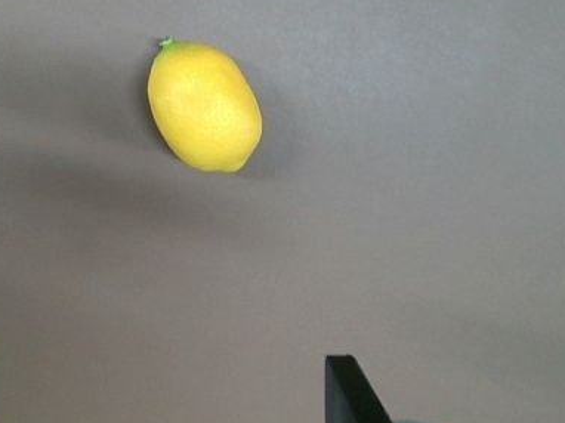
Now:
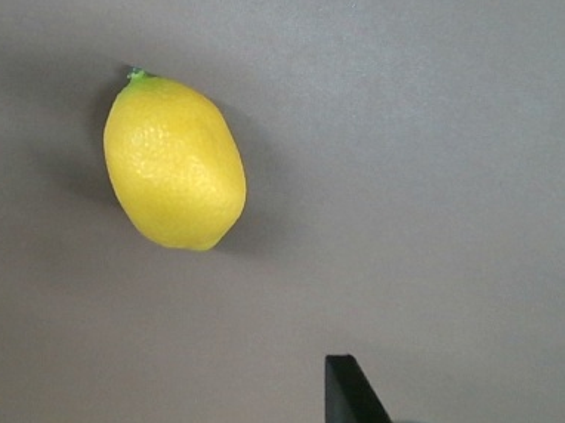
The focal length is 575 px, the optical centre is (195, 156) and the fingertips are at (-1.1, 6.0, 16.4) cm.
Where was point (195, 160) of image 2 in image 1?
[221, 97]
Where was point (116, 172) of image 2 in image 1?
[160, 114]
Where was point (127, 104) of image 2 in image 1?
[164, 62]
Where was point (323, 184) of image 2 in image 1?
[321, 112]
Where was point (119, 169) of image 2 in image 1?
[163, 111]
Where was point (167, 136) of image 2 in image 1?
[198, 82]
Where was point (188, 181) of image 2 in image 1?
[217, 113]
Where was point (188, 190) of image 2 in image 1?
[218, 120]
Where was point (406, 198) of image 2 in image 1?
[389, 117]
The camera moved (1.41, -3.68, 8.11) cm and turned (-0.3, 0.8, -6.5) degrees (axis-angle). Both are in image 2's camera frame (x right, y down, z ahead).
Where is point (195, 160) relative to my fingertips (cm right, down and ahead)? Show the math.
Same point in image 1: (221, 97)
Lens distortion: small
Without the rotation = (221, 97) rotated by (0.3, -0.8, 6.5) degrees = (220, 97)
Disparity in y = 97 - 160 = -63 px
Pixels from centre = 97 - 156 = -59 px
Depth = (focal length * move down - pixels from centre * move ahead) / disparity = (575 * (-3.68) - (-59) * 8.11) / (-63) = (-2116 - (-478.49)) / (-63) = -1637.51 / (-63) = 26.0 cm
Right of the camera = (x - centre x) * depth / focal length = (195 - 195) * 26.0 / 575 = 0.0 cm
Down from the camera = (y - centre y) * depth / focal length = (160 - 156) * 26.0 / 575 = 0.2 cm
From the fingertips = (right, down, depth) - fingertips = (0.0, 0.2, 26.0) - (-1.1, 6.0, 16.4) = (1.1, -5.8, 9.6) cm
Is that point where the fingertips would close? no
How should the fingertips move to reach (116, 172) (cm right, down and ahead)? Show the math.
Same point in image 1: (160, 114)
Lens distortion: small
Without the rotation = (160, 114) rotated by (0.3, -0.8, 6.5) degrees = (157, 107)
Disparity in y = 107 - 172 = -65 px
Pixels from centre = 107 - 156 = -49 px
Depth = (focal length * move down - pixels from centre * move ahead) / disparity = (575 * (-3.68) - (-49) * 8.11) / (-65) = (-2116 - (-397.39)) / (-65) = -1718.61 / (-65) = 26.4 cm
Right of the camera = (x - centre x) * depth / focal length = (116 - 195) * 26.4 / 575 = -3.6 cm
Down from the camera = (y - centre y) * depth / focal length = (172 - 156) * 26.4 / 575 = 0.7 cm
From the fingertips = (right, down, depth) - fingertips = (-3.6, 0.7, 26.4) - (-1.1, 6.0, 16.4) = (-2.5, -5.3, 10.0) cm
Is that point where the fingertips would close? no
